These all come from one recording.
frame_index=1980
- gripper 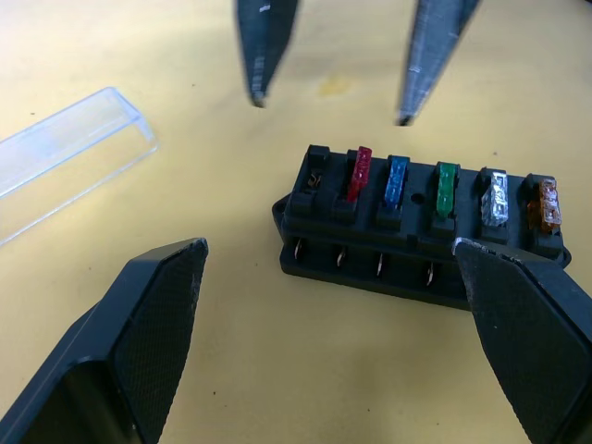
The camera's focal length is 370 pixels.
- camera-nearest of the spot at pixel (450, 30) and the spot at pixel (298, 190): the spot at pixel (450, 30)
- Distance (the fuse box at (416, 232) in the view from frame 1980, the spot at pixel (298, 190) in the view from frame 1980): 4.4 cm
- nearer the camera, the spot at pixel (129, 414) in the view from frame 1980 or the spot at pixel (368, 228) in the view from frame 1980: the spot at pixel (129, 414) in the view from frame 1980
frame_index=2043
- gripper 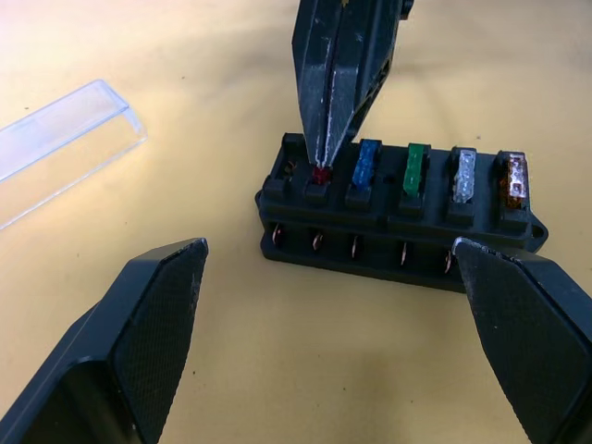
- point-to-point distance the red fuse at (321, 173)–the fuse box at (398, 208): 2.8 cm
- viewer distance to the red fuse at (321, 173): 12.7 cm
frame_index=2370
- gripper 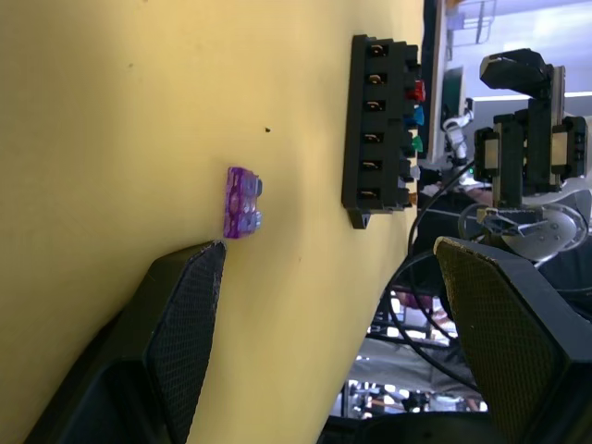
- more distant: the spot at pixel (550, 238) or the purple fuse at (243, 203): the spot at pixel (550, 238)
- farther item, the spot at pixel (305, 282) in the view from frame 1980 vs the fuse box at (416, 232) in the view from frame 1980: the spot at pixel (305, 282) in the view from frame 1980
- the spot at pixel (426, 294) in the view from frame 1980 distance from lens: 13.1 cm
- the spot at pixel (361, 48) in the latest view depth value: 19.7 cm
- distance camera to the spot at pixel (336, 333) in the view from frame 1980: 13.3 cm
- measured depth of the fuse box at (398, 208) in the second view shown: 12.1 cm
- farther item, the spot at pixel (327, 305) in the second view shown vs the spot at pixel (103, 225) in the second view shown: the spot at pixel (103, 225) in the second view shown
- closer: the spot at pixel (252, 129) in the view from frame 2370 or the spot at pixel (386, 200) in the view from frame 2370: the spot at pixel (252, 129) in the view from frame 2370
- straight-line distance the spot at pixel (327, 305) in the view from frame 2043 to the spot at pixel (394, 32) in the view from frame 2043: 9.6 cm
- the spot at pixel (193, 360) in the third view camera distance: 7.5 cm
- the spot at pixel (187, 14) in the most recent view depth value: 8.3 cm
